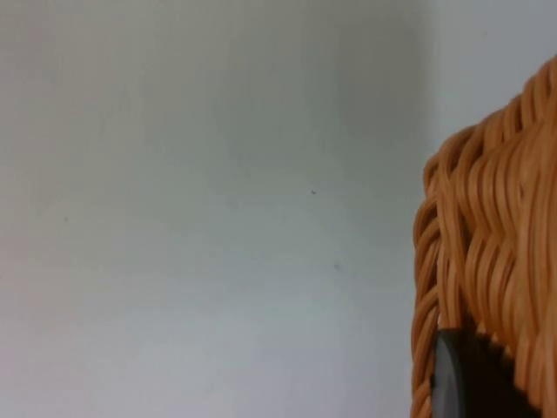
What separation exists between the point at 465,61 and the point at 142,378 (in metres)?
0.372

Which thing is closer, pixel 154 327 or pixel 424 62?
pixel 154 327

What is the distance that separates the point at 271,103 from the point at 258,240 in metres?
0.101

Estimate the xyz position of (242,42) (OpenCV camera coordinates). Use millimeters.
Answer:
(-28, -125, 381)

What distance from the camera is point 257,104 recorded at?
15.20 inches

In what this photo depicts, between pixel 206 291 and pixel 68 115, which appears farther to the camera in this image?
pixel 206 291

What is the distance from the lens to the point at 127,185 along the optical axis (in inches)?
13.62

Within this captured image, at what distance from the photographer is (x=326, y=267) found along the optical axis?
0.413 metres

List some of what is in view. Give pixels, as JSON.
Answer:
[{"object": "weave", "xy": [496, 252]}]

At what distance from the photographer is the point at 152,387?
0.354 meters

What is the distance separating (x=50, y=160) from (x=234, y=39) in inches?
5.89

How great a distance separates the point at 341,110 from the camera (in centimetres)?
41.8

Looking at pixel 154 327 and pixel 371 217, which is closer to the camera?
pixel 154 327

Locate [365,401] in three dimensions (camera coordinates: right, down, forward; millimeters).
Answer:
(67, 146, 430)

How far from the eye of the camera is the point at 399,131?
0.443 m

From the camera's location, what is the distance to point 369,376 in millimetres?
432

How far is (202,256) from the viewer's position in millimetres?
369

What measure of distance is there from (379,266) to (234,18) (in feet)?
0.721
